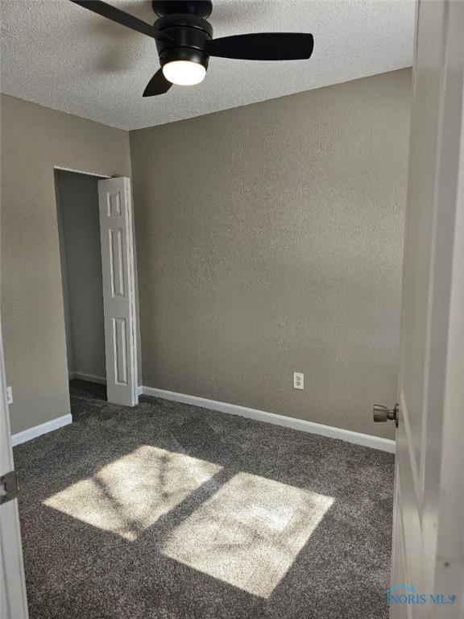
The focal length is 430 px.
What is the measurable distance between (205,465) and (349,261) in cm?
167

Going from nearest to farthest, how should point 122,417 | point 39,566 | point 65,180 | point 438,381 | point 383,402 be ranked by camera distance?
1. point 438,381
2. point 39,566
3. point 383,402
4. point 122,417
5. point 65,180

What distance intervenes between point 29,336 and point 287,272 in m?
2.02

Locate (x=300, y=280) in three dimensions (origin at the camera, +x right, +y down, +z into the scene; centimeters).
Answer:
(51, -21, 318)

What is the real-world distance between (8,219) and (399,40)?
2715mm

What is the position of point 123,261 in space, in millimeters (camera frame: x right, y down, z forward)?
(-955, -423, 3781)

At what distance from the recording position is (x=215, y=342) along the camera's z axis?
367 cm

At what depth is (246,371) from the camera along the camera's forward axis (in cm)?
353

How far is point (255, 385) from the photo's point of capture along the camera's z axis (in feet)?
11.5

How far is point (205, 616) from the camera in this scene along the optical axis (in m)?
1.64

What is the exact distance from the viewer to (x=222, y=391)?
3686 millimetres

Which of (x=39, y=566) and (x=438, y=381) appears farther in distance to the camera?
(x=39, y=566)

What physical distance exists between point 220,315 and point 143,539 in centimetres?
189

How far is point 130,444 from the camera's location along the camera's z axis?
3129mm

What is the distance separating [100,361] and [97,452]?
168 cm

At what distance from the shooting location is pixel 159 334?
13.2ft

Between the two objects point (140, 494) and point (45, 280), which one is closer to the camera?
point (140, 494)

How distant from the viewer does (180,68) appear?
1.94 meters

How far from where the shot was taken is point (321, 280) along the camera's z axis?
10.1 feet

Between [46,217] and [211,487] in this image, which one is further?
[46,217]

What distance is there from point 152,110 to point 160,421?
8.12 feet

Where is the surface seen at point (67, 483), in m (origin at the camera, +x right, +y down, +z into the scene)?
(-1.01, 1.06, 2.62)

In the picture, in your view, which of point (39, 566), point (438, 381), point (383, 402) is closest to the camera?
point (438, 381)
